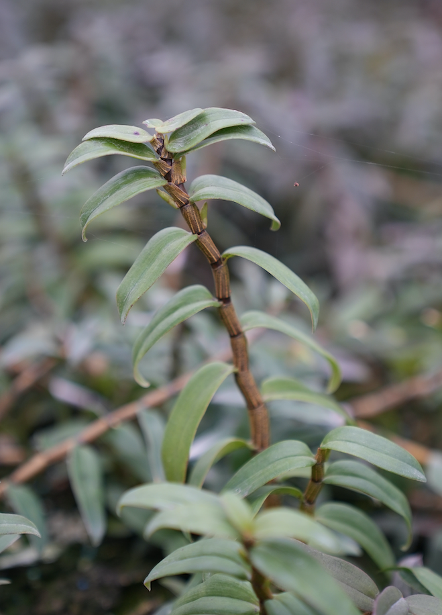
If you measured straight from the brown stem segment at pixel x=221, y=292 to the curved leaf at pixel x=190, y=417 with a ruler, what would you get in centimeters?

6.0 centimetres

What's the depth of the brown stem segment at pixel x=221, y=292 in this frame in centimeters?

27.6 centimetres

